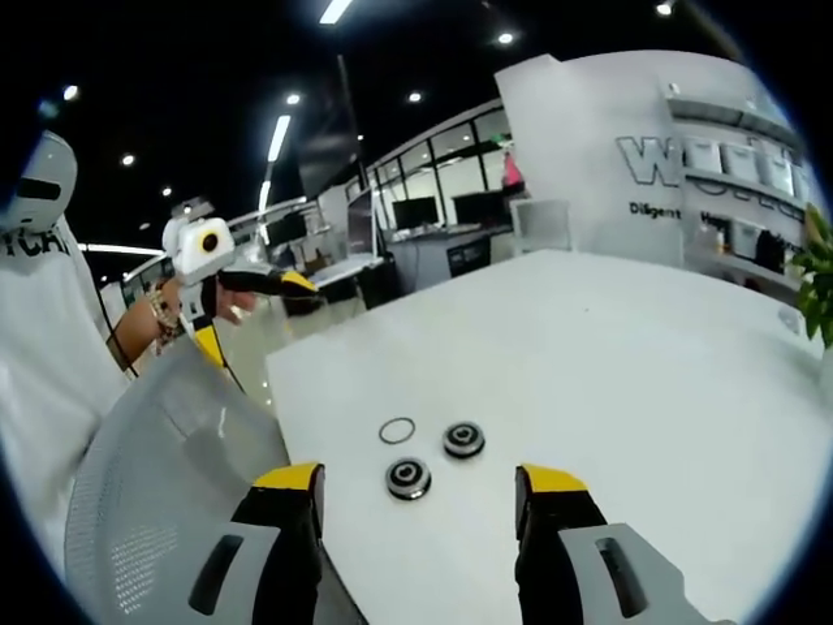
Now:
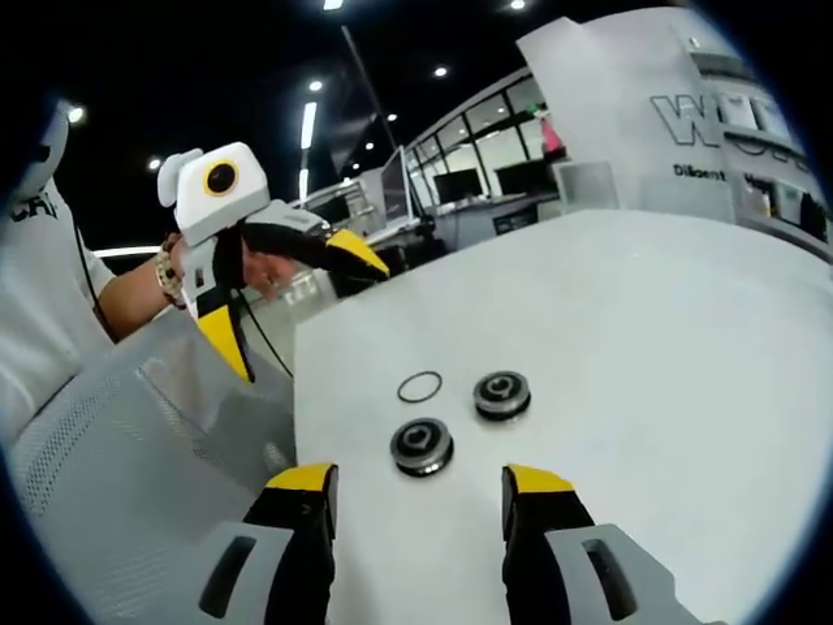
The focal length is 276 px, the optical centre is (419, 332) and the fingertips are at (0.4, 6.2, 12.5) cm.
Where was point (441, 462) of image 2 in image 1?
[423, 490]
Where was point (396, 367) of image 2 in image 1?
[372, 411]
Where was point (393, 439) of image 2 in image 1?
[386, 473]
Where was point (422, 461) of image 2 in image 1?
[410, 490]
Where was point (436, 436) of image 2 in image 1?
[420, 472]
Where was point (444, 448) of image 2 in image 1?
[425, 480]
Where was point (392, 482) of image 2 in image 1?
[385, 503]
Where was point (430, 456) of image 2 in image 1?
[415, 486]
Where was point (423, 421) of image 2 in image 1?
[408, 460]
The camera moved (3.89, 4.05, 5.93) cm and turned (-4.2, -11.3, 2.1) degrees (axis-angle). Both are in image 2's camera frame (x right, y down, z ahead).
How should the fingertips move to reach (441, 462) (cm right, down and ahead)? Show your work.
Same point in image 1: (423, 490)
Lens distortion: significant, but it mostly cancels in the depth
Without the rotation = (423, 490) rotated by (4.2, 11.3, -2.1) degrees = (483, 466)
Disparity in x = 483 - 441 = 42 px
Pixels from centre = 483 - 419 = 64 px
Depth = (focal length * move right - pixels from centre * move ahead) / disparity = (276 * 3.89 - 64 * 5.93) / 42 = (1073.64 - 379.52) / 42 = 694.12 / 42 = 16.5 cm
Right of the camera ~ 1.4 cm
Down from the camera ~ 8.5 cm
From the fingertips = (right, down, depth) - fingertips = (1.4, 8.5, 16.5) - (0.4, 6.2, 12.5) = (1.0, 2.3, 4.0) cm
Between the fingers? no
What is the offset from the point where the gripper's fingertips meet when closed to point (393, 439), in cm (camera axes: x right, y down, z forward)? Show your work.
Same point in image 1: (386, 473)
Lens distortion: small
Without the rotation = (386, 473) rotated by (4.2, 11.3, -2.1) degrees = (445, 448)
Disparity in x = 445 - 393 = 52 px
Pixels from centre = 445 - 419 = 26 px
Depth = (focal length * move right - pixels from centre * move ahead) / disparity = (276 * 3.89 - 26 * 5.93) / 52 = (1073.64 - 154.18) / 52 = 919.46 / 52 = 17.7 cm
Right of the camera ~ -1.8 cm
Down from the camera ~ 7.2 cm
From the fingertips = (right, down, depth) - fingertips = (-1.8, 7.2, 17.7) - (0.4, 6.2, 12.5) = (-2.2, 1.0, 5.2) cm
Between the fingers? no
